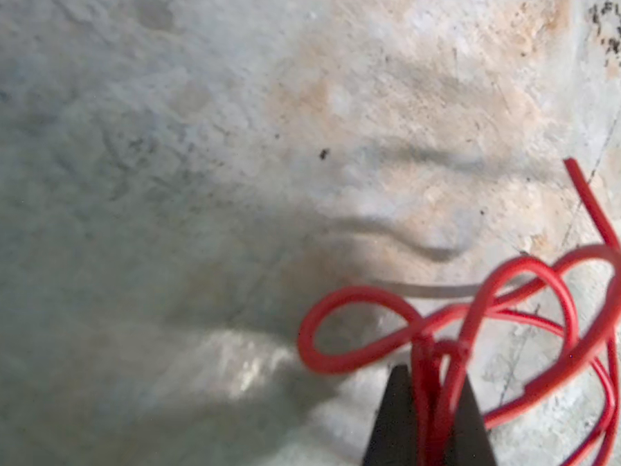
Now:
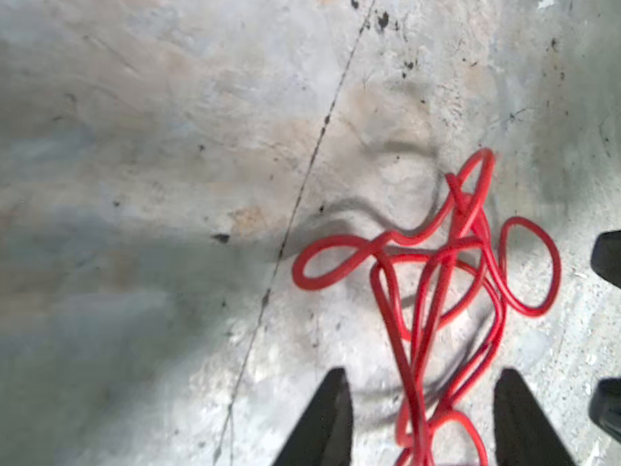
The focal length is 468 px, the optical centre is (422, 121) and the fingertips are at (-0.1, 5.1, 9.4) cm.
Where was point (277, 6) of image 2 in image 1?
[585, 77]
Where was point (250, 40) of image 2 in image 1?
[567, 101]
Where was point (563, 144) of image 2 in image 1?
out of view
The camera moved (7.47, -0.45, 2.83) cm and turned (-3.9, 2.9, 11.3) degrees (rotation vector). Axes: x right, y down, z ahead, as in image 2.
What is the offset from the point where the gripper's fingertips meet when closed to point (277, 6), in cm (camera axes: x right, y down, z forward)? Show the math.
In image 1: (585, 77)
Lens distortion: small
Corrected for the turn = (585, 77) rotated by (3.9, -2.9, -11.3) degrees = (546, 17)
Disparity in x = 546 - 277 = 269 px
Pixels from centre = 546 - 422 = 124 px
Depth = (focal length × move right - pixels from centre × move ahead) / disparity = (468 × 7.47 - 124 × 2.83) / 269 = (3495.96 - 350.92) / 269 = 3145.04 / 269 = 11.7 cm
Right of the camera ≈ -3.6 cm
Down from the camera ≈ -2.7 cm
Offset = (right, down, depth) - fingertips = (-3.6, -2.7, 11.7) - (-0.1, 5.1, 9.4) = (-3.5, -7.8, 2.3) cm
Between the fingers? no
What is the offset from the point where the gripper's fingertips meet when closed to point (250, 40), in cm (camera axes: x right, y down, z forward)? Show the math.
In image 1: (567, 101)
Lens distortion: small
Corrected for the turn = (567, 101) rotated by (3.9, -2.9, -11.3) degrees = (533, 44)
Disparity in x = 533 - 250 = 283 px
Pixels from centre = 533 - 422 = 111 px
Depth = (focal length × move right - pixels from centre × move ahead) / disparity = (468 × 7.47 - 111 × 2.83) / 283 = (3495.96 - 314.13) / 283 = 3181.83 / 283 = 11.2 cm
Right of the camera ≈ -4.1 cm
Down from the camera ≈ -1.8 cm
Offset = (right, down, depth) - fingertips = (-4.1, -1.8, 11.2) - (-0.1, 5.1, 9.4) = (-4.0, -6.9, 1.8) cm
Between the fingers? no
